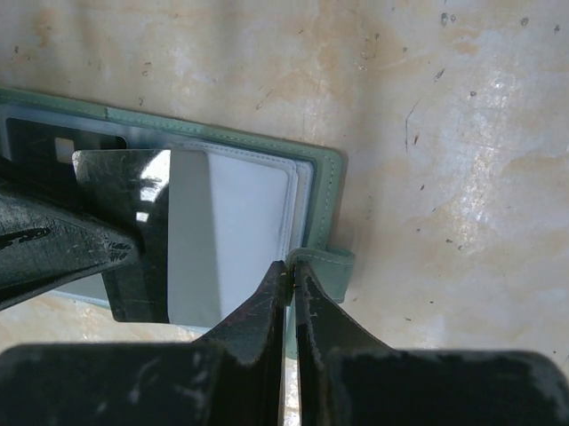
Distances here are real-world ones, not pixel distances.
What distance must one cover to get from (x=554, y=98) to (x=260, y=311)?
11.9 centimetres

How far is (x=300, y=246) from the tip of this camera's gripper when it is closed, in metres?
0.017

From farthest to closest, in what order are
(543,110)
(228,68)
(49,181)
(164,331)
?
1. (164,331)
2. (49,181)
3. (228,68)
4. (543,110)

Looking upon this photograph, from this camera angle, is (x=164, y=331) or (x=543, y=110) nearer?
(x=543, y=110)

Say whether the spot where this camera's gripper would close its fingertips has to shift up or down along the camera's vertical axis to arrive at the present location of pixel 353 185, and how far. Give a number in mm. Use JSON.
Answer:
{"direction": "up", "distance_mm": 32}

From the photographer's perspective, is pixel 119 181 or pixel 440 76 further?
pixel 119 181

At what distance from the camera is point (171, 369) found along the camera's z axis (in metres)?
0.032

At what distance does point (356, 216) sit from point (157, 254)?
0.089m

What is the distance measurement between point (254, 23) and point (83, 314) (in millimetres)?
180

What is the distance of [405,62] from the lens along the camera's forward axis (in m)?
0.132

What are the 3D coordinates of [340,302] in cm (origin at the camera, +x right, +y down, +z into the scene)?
(2.5, 4.0, 17.0)

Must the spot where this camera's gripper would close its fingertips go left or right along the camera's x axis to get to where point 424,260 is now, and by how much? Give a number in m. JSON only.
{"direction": "right", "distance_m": 0.054}

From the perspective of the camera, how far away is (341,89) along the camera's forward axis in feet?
0.463

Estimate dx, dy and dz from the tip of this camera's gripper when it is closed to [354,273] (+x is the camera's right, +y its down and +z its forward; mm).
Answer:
(27, 5, 17)

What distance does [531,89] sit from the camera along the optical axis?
0.411ft

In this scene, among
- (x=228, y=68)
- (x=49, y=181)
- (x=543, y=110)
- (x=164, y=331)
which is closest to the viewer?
(x=543, y=110)

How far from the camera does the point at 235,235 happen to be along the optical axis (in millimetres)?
168

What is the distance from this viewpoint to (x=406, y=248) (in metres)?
0.156

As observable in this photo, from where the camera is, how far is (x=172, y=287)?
179 mm

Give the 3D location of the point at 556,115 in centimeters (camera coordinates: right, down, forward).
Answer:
(9.3, -3.3, 12.6)

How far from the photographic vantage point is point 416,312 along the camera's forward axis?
16.5 centimetres

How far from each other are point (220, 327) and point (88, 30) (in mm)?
140

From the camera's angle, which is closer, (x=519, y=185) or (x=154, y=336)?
(x=519, y=185)

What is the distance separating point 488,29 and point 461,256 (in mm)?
83

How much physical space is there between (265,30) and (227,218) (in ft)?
0.248

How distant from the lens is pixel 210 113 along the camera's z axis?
0.518 feet

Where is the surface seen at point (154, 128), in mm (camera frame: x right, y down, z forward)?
(-55, -36, 164)
